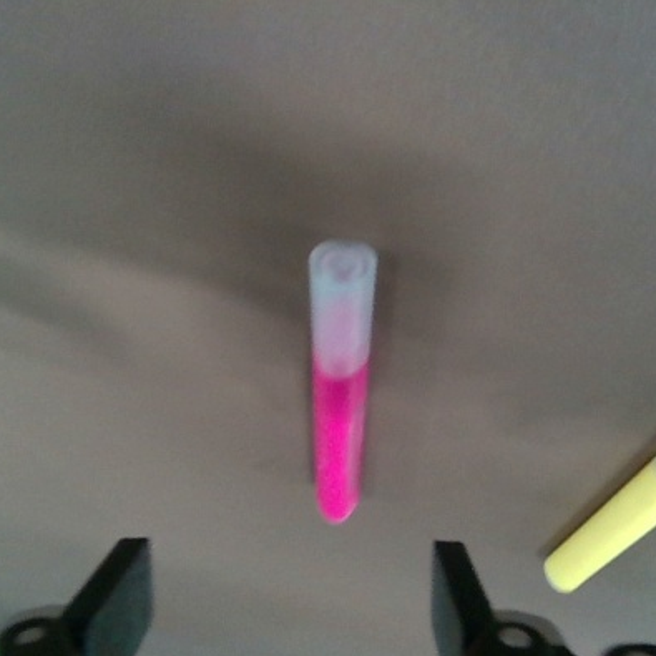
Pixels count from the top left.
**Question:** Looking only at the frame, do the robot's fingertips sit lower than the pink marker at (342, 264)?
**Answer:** Yes.

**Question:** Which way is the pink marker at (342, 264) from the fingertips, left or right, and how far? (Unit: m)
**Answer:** Close to 0.013 meters right.

